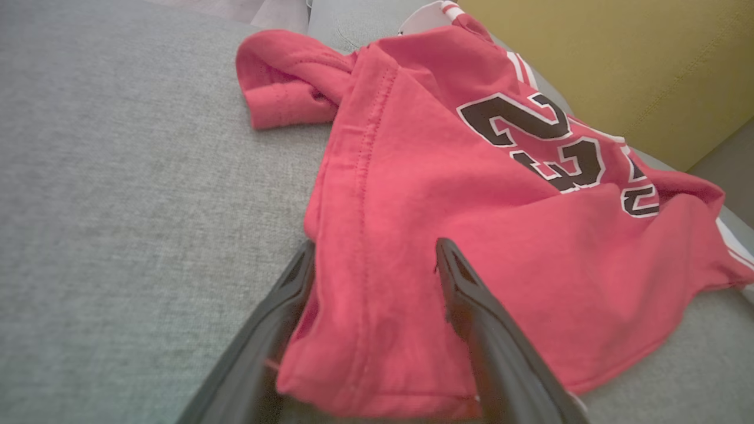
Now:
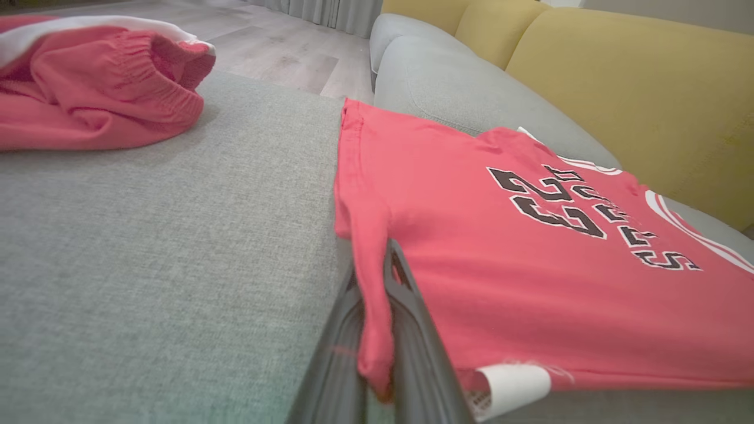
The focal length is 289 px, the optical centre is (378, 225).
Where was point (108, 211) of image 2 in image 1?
out of view
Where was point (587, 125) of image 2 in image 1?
[539, 66]
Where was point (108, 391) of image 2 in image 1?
out of view
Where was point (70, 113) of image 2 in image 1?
out of view
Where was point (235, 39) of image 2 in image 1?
out of view
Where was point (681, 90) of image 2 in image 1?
[637, 23]
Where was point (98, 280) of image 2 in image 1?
out of view
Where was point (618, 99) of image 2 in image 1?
[571, 35]
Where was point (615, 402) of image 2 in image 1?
out of view
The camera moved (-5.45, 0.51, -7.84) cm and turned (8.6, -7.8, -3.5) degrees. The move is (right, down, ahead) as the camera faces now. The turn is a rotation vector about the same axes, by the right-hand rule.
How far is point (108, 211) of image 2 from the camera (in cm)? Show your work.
Same point in image 1: out of view, so can't triangulate
Depth ≈ 13.8 cm
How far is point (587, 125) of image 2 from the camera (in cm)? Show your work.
Same point in image 1: (539, 66)
Lens distortion: small
Without the rotation = (539, 66) rotated by (-8.6, 7.8, 3.5) degrees = (590, 118)
Parallax in y = 118 - 125 = -7 px, too small to triangulate
Depth ≈ 86.5 cm
